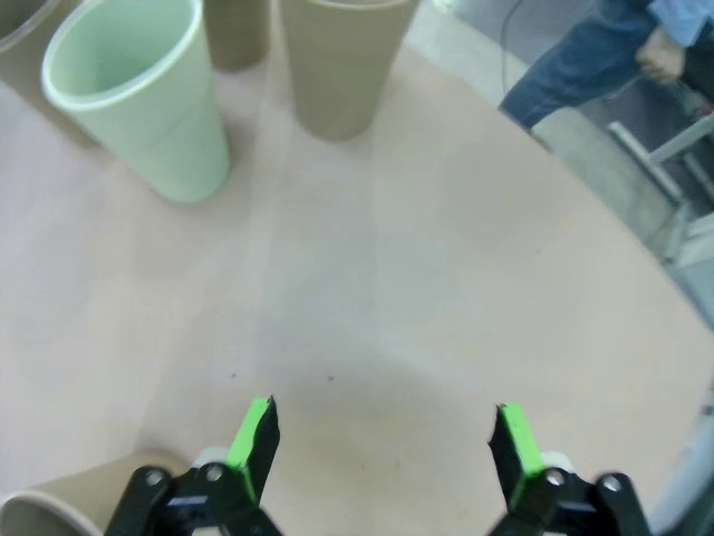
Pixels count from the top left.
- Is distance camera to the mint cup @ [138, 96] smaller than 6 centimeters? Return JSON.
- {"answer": false}
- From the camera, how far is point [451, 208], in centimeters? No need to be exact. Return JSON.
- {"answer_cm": 32}
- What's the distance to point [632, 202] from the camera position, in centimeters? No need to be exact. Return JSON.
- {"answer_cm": 142}
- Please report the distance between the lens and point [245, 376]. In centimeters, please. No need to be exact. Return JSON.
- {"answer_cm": 29}
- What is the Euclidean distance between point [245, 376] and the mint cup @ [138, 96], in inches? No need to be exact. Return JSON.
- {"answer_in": 8}
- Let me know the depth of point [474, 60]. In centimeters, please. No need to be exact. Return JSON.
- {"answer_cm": 147}
